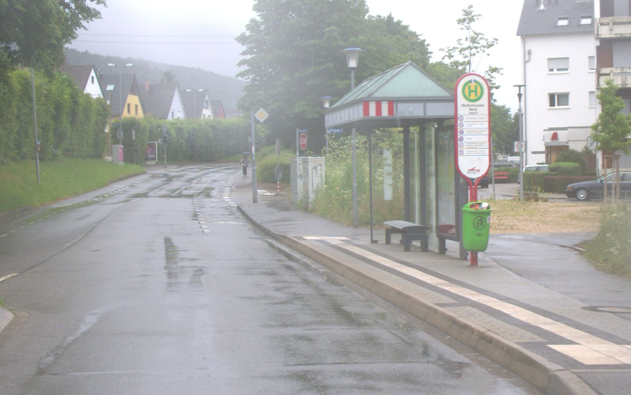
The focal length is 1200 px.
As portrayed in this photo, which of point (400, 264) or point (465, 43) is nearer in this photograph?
point (400, 264)

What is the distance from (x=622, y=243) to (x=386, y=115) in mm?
4213

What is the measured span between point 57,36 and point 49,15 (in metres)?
1.49

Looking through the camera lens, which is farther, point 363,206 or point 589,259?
point 363,206

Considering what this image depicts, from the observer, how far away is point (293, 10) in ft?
223

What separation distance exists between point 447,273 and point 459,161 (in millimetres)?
3250

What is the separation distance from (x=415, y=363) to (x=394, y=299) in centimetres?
466

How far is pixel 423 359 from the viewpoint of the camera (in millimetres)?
9883

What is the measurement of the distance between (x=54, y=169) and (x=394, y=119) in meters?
45.0

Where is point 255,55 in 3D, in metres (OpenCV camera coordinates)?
(-3.52, -8.30, 70.32)

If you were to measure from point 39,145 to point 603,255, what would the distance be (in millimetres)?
45720

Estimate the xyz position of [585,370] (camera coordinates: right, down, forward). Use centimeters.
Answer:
(190, 120, 841)

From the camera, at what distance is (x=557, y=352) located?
9213 millimetres

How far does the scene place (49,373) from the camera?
9.27 metres

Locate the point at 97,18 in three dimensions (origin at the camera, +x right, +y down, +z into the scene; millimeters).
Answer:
(-7050, -5749, 38738)

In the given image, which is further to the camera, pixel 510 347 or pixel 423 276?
pixel 423 276

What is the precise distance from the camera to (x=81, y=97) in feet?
255

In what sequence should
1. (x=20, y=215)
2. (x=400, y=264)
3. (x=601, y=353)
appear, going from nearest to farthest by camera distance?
(x=601, y=353) < (x=400, y=264) < (x=20, y=215)

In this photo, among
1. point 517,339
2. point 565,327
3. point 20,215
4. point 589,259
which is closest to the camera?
point 517,339

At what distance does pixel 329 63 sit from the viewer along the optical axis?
6924 centimetres

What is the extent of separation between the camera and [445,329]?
1172cm

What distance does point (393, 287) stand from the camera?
1467cm

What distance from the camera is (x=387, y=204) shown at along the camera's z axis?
2882cm
